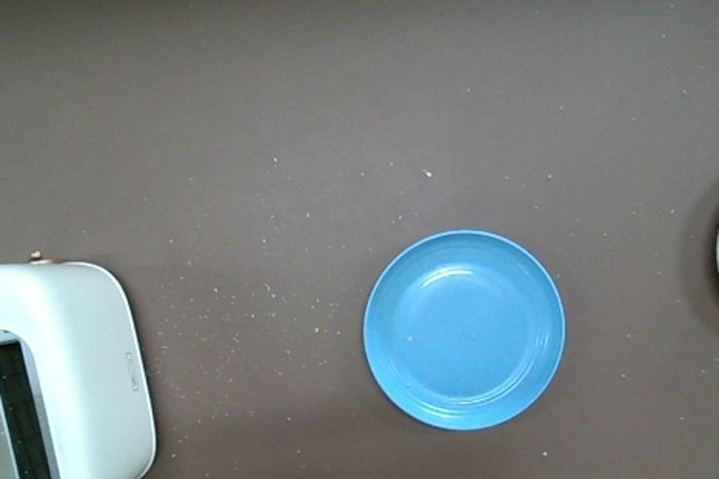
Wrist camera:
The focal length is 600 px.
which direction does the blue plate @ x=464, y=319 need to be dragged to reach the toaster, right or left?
left
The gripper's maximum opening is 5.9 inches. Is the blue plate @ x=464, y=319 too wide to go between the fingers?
Yes.
